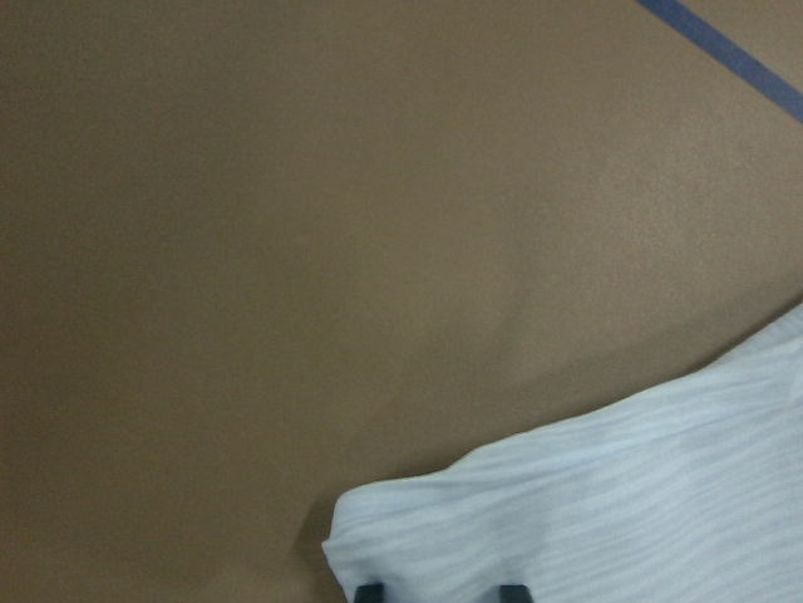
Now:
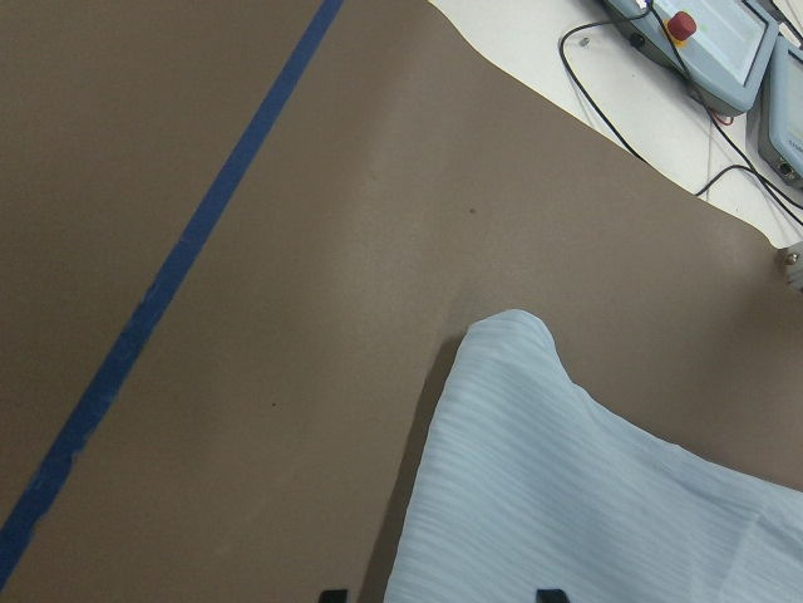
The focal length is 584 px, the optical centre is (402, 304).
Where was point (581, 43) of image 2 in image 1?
out of view
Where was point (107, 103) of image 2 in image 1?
out of view
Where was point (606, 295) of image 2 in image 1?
out of view
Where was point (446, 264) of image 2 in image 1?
out of view
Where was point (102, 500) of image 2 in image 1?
out of view
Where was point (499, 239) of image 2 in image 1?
out of view
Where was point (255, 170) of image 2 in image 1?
out of view
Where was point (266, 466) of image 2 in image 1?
out of view
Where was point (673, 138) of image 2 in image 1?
out of view
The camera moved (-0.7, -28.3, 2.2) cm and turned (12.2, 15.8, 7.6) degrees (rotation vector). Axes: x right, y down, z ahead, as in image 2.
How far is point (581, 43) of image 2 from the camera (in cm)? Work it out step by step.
In image 1: out of view, so can't triangulate
Depth by eye: about 61.3 cm
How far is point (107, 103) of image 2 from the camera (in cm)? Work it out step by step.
In image 1: out of view, so can't triangulate
Depth by eye: about 25.9 cm
